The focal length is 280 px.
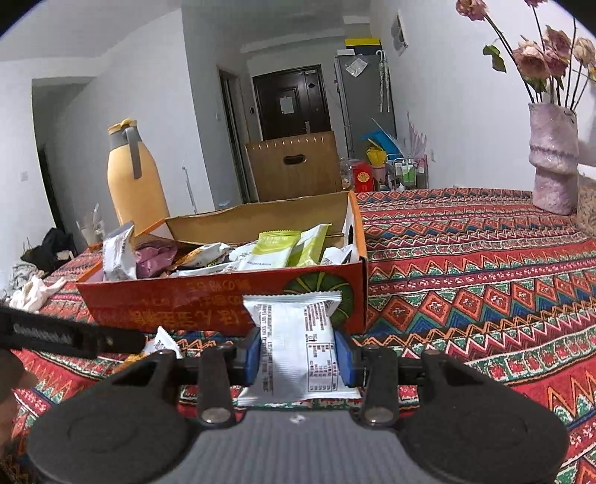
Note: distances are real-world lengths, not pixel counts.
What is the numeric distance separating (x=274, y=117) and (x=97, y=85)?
298.5cm

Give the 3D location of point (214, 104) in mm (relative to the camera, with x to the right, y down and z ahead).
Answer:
(-1009, -1948, 2761)

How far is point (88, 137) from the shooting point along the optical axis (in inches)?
97.66

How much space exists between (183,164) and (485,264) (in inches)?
116.46

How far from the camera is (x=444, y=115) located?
124.6 cm

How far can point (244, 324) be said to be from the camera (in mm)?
235

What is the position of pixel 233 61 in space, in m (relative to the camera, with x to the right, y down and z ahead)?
(-0.988, -3.125, 3.248)

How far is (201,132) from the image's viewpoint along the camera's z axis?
249.6cm

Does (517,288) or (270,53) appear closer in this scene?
(517,288)

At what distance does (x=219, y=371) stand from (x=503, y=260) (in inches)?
13.89

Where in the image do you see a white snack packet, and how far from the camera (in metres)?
(296, 346), 0.130 metres

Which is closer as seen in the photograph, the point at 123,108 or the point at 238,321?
the point at 238,321

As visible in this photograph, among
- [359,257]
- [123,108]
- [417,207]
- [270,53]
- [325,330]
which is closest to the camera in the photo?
[325,330]

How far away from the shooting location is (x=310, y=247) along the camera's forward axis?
0.316 metres

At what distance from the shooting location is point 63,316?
1.067ft

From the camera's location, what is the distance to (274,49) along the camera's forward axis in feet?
11.705

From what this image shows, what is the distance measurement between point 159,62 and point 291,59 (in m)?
2.475

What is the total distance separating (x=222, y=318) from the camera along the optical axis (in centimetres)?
23.5
